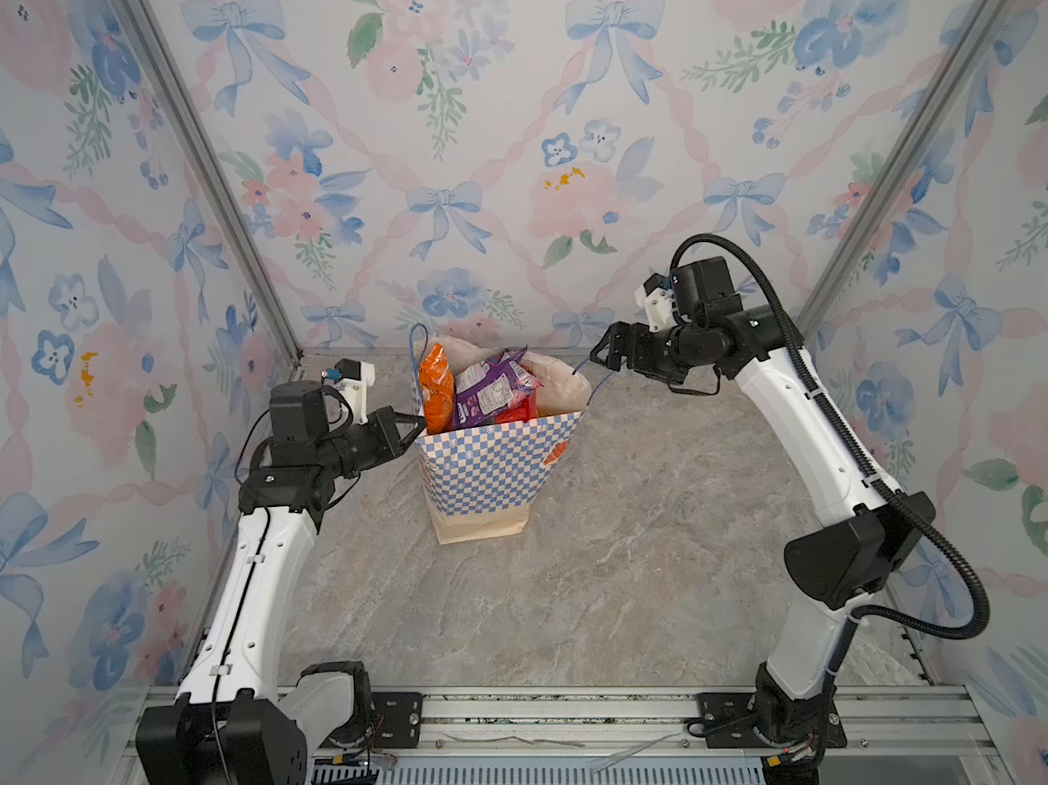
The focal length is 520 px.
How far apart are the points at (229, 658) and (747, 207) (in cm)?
106.1
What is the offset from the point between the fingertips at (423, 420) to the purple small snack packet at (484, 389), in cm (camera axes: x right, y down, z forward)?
8.6, -4.8, 8.0
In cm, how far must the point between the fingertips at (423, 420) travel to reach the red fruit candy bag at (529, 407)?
16.2
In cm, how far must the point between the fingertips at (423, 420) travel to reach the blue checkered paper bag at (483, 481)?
13.8
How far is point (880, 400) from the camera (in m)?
0.971
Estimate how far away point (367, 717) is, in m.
0.682
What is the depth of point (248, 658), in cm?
41.6
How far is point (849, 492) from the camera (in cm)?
48.0
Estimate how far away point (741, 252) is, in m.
0.574
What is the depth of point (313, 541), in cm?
53.6
